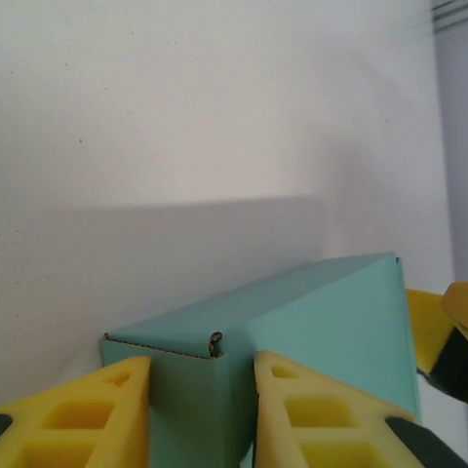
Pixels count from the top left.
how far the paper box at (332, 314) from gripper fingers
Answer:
58 mm
